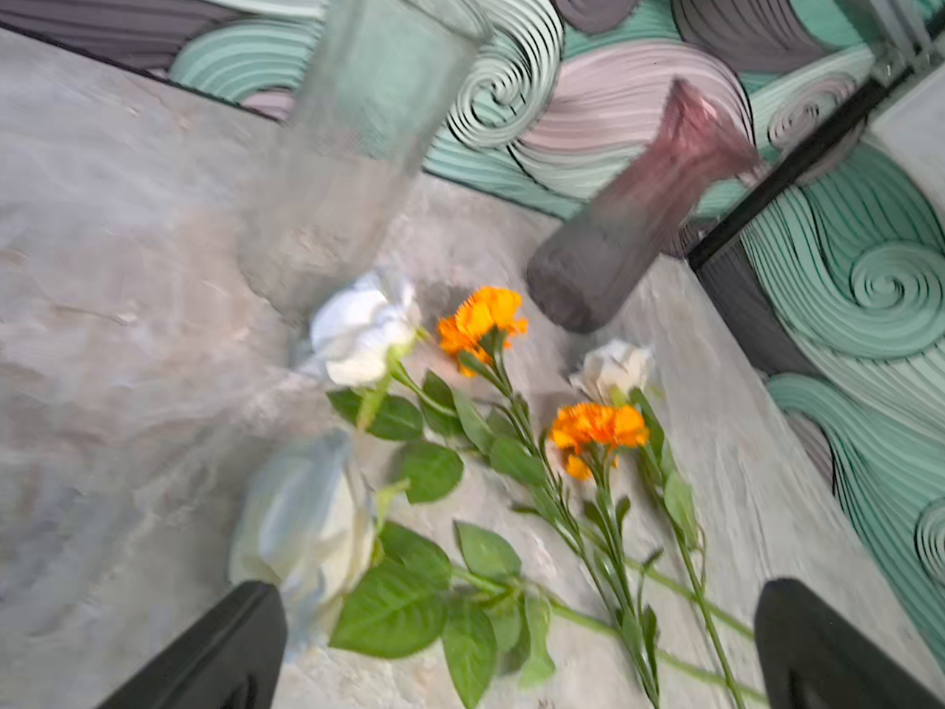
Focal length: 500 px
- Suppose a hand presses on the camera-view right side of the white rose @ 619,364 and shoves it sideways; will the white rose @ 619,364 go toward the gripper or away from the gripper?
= toward the gripper
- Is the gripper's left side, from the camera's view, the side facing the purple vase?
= no
